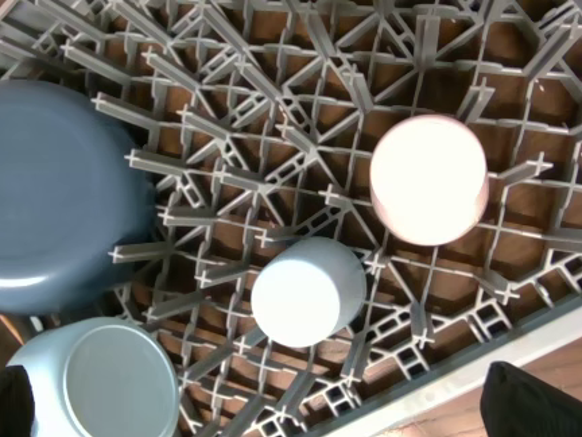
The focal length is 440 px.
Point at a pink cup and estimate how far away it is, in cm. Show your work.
Location: (430, 181)
Edges: (371, 180), (487, 180)
Size in the image = 487 - 371 = 116 px
Actual size ≈ 5.8 cm
Distance from the camera = focal length × actual size / size in the image = 440 × 5.8 / 116 = 22.0 cm
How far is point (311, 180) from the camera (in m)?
0.36
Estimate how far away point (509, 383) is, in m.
0.08
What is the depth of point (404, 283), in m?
0.34
